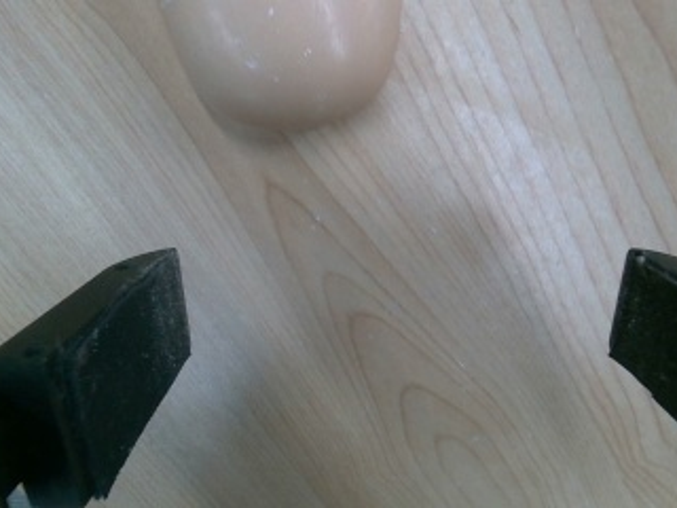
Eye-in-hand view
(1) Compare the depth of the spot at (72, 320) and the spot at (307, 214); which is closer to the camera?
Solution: spot at (72, 320)
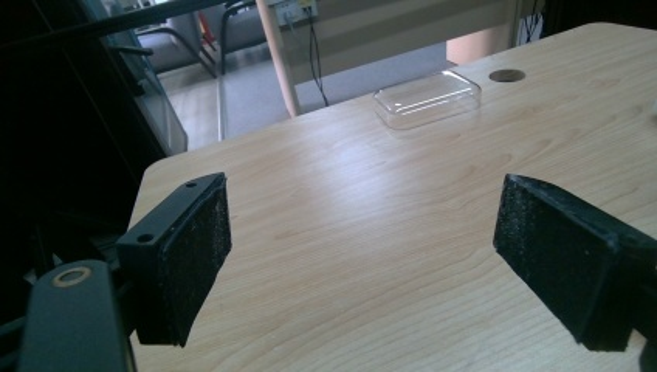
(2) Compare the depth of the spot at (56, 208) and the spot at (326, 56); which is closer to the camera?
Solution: spot at (56, 208)
